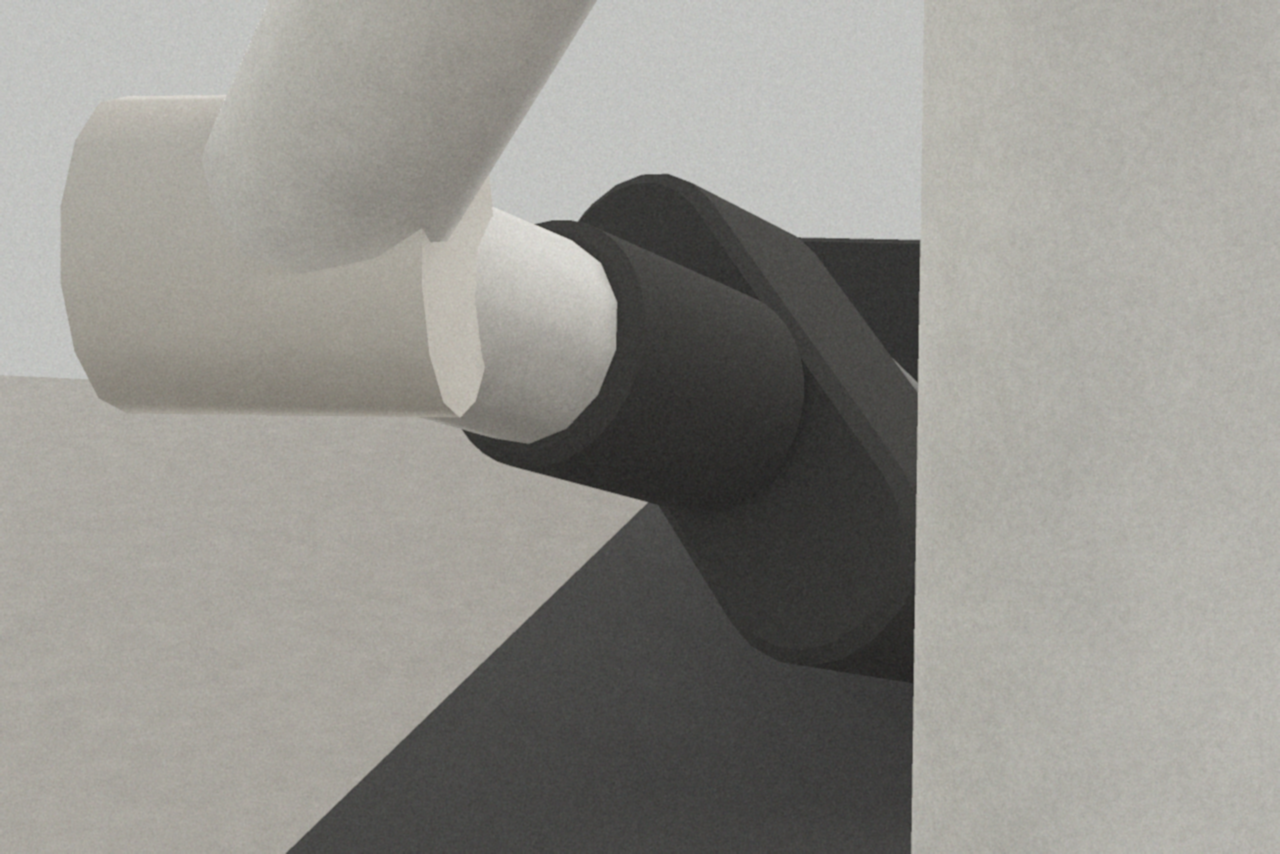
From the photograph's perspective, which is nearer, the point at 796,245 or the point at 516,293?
the point at 516,293

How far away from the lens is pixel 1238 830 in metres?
0.18

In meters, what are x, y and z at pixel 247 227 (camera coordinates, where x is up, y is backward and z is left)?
(0.033, -0.315, 0.064)

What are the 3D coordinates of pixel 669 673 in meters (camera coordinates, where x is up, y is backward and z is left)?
(-0.109, -0.849, -0.013)

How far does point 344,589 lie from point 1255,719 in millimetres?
3561

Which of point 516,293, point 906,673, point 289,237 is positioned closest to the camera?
point 289,237

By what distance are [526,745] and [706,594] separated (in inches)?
7.98

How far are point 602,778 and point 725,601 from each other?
12.26 inches

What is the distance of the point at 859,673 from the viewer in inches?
17.73

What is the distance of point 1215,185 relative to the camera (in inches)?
6.70

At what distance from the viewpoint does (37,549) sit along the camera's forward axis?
397.0cm

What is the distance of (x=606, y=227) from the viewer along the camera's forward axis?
0.49 meters

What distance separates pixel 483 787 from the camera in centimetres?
73.4

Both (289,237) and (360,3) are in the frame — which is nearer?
(360,3)

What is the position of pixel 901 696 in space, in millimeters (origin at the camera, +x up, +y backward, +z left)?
(-115, -817, -111)

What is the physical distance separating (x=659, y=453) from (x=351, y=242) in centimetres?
11.5

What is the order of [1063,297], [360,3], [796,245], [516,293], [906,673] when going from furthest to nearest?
[796,245] > [906,673] > [516,293] > [360,3] > [1063,297]

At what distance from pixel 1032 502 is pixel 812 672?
676 millimetres

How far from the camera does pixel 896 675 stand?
45.9cm

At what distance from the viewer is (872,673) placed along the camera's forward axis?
0.45 meters

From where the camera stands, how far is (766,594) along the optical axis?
1.442ft

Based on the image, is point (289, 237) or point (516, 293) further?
point (516, 293)

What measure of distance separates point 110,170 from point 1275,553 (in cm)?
21.6
